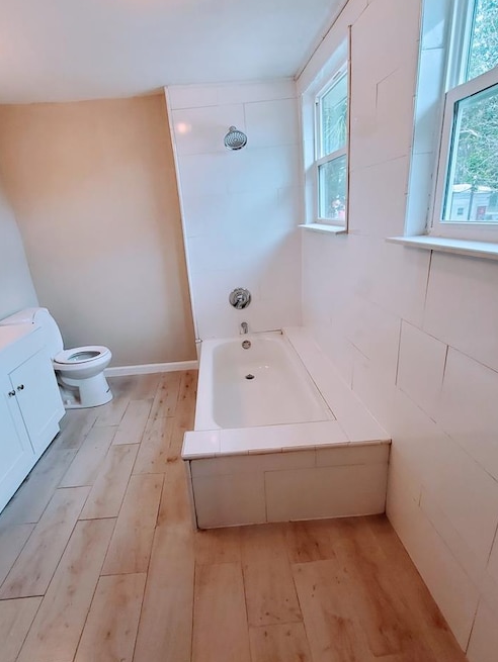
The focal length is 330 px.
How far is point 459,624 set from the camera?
3.52ft

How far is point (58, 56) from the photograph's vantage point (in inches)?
72.7

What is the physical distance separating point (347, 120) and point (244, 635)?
2.18 metres

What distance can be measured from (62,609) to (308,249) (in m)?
2.46

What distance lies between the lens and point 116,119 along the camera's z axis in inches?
102

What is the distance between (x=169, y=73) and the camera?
2.18 metres

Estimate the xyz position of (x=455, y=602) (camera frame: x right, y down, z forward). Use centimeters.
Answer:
(67, 89, 108)

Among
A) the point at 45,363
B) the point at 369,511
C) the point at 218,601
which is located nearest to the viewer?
the point at 218,601

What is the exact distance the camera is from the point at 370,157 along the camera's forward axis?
1451mm

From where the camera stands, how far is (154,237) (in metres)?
2.87

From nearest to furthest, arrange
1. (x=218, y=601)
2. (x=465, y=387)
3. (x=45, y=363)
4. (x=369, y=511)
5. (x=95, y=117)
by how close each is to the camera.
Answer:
(x=465, y=387), (x=218, y=601), (x=369, y=511), (x=45, y=363), (x=95, y=117)

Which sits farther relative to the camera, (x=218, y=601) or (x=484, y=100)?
(x=218, y=601)

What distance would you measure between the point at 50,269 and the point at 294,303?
2.15 m

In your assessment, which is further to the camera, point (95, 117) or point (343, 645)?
point (95, 117)

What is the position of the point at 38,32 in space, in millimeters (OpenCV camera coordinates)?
(-1018, -1439, 1608)

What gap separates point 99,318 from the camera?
301 centimetres

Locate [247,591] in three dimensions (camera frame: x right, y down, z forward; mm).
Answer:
(-7, 1017, 1264)

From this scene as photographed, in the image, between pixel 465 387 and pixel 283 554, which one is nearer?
pixel 465 387

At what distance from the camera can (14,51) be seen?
177 cm

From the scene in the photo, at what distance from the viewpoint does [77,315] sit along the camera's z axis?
298 cm

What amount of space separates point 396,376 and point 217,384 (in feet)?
4.60

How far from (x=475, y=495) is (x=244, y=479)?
0.88 m

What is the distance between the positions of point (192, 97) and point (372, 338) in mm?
2151
